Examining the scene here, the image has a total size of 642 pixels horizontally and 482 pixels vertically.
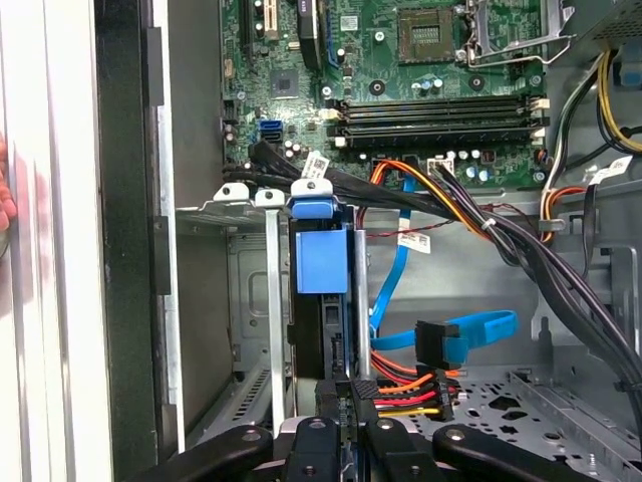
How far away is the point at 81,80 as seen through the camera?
338 millimetres

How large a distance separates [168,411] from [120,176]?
0.315 ft

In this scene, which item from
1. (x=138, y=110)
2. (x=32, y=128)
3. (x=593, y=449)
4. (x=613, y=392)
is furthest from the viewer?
(x=32, y=128)

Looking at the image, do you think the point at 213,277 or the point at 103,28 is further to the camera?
the point at 213,277

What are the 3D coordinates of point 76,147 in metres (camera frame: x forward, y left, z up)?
(0.339, 0.208, 0.084)

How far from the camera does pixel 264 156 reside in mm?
259

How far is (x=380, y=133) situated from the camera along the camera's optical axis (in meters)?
0.297

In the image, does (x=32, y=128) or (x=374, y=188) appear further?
(x=32, y=128)

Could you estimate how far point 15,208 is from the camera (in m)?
0.341

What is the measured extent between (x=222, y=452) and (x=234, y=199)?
10.0 centimetres

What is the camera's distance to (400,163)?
0.268m

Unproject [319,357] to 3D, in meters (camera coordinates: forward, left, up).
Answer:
(0.172, 0.000, -0.049)

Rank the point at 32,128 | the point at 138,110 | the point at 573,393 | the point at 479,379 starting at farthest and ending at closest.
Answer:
the point at 32,128
the point at 479,379
the point at 573,393
the point at 138,110

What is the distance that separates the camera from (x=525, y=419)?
24.4cm

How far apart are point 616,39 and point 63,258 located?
17.87 inches

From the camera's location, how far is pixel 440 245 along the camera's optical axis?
322 mm

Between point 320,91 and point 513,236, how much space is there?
17.6cm

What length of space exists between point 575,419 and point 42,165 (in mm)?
439

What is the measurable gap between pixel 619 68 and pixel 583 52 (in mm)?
44

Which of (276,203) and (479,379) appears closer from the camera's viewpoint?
(276,203)

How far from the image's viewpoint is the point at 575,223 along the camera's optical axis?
25.6cm

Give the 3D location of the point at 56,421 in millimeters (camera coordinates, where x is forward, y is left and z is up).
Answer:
(340, 226, -152)

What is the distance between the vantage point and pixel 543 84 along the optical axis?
0.299 m
